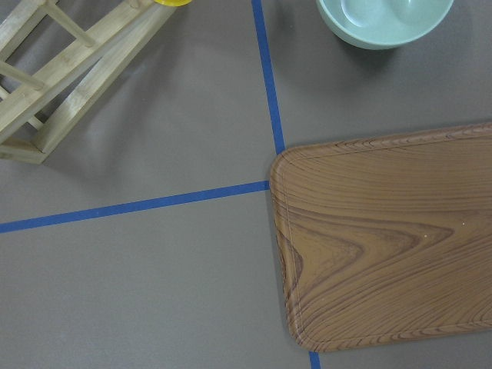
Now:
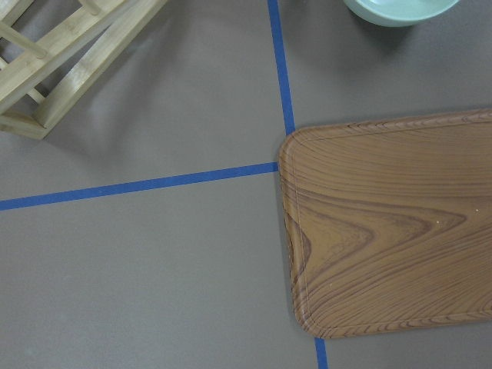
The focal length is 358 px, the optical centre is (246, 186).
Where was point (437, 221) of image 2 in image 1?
[425, 235]
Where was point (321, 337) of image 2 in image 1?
[315, 351]
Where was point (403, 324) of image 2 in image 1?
[395, 337]
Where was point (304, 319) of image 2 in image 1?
[298, 333]
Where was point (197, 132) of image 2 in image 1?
[190, 153]
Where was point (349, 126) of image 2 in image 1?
[337, 145]
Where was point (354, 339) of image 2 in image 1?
[347, 352]
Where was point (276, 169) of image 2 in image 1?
[267, 187]
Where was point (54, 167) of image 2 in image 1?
[53, 189]
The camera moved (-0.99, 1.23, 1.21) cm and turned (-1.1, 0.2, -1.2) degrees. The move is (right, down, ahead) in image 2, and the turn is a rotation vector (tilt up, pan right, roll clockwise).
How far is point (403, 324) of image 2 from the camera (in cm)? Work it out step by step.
Same point in image 1: (395, 337)
Lens distortion: small
With the camera's turn undone = (395, 337) rotated by (1.1, -0.2, 1.2) degrees = (389, 332)
Parallax in x = 389 - 403 = -14 px
Pixels from centre = 389 - 246 = 143 px
Depth = (focal length * move right - pixels from centre * move ahead) / parallax = (358 * (-0.99) - 143 * 1.21) / (-14) = (-354.42 - 173.03) / (-14) = -527.45 / (-14) = 37.7 cm
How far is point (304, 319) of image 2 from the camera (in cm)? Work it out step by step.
Same point in image 1: (298, 333)
Lens distortion: small
With the camera's turn undone = (298, 333) rotated by (1.1, -0.2, 1.2) degrees = (293, 326)
Parallax in x = 293 - 304 = -11 px
Pixels from centre = 293 - 246 = 47 px
Depth = (focal length * move right - pixels from centre * move ahead) / parallax = (358 * (-0.99) - 47 * 1.21) / (-11) = (-354.42 - 56.87) / (-11) = -411.29 / (-11) = 37.4 cm
